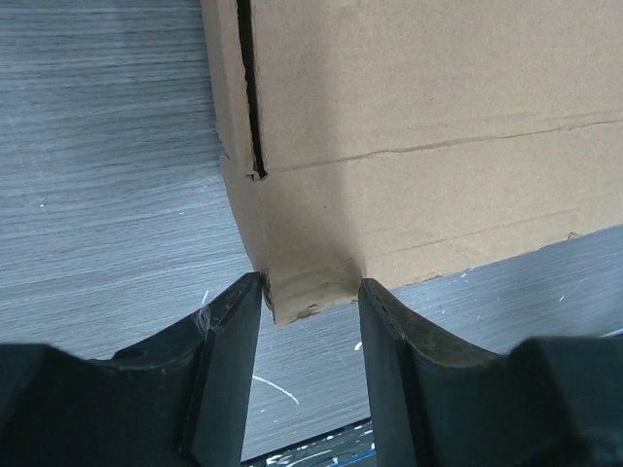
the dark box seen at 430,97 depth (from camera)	Not in frame.
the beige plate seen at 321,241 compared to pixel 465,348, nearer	Beige plate not found.
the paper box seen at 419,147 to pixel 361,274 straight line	5 centimeters.
